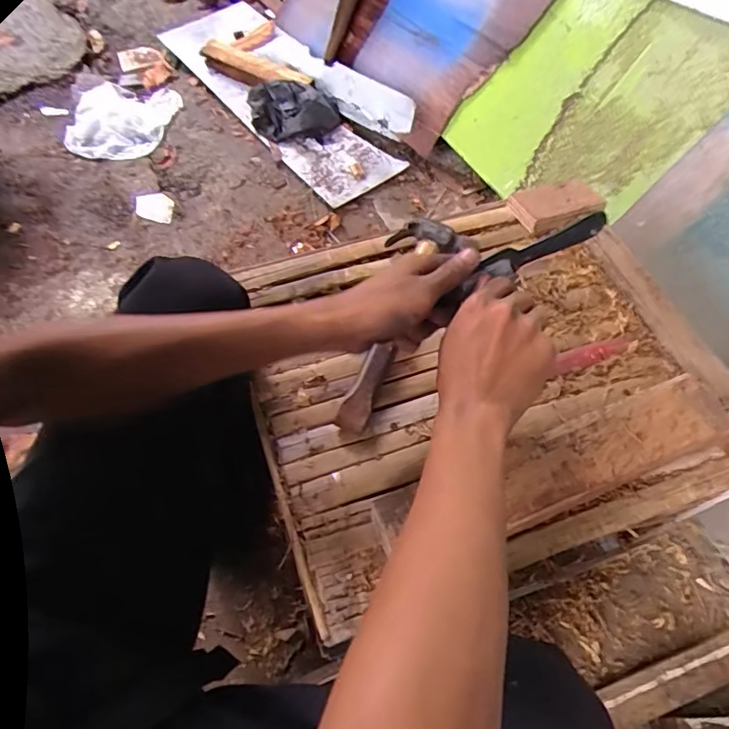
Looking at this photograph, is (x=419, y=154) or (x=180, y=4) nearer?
(x=419, y=154)

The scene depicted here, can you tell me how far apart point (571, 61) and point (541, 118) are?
107mm

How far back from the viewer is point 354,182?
1200mm

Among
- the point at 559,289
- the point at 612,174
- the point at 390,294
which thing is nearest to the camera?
the point at 390,294

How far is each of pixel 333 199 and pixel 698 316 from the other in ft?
2.465

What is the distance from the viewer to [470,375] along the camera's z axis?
1.197 feet

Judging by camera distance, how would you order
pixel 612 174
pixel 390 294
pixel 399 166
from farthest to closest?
pixel 399 166, pixel 612 174, pixel 390 294

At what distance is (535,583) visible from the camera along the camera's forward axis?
631 millimetres

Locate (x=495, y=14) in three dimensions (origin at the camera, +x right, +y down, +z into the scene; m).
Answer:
(0.272, -0.725, 1.099)

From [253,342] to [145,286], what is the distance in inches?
5.38

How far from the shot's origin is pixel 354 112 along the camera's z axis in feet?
4.199

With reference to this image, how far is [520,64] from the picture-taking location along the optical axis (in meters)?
1.052

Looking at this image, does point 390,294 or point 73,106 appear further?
point 73,106

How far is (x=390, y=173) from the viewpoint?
123.3cm

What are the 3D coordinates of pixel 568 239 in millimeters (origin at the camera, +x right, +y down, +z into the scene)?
(161, -98, 418)

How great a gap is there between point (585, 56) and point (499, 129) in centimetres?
19.8

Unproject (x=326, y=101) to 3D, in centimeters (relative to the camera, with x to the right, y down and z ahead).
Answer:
(-9.3, -65.1, 131.2)

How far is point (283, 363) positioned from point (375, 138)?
969mm

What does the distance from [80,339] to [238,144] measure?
1.038 m

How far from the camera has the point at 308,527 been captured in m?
0.442

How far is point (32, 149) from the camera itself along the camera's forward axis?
1.237m

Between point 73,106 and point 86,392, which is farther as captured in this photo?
point 73,106

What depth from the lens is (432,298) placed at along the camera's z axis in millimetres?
393
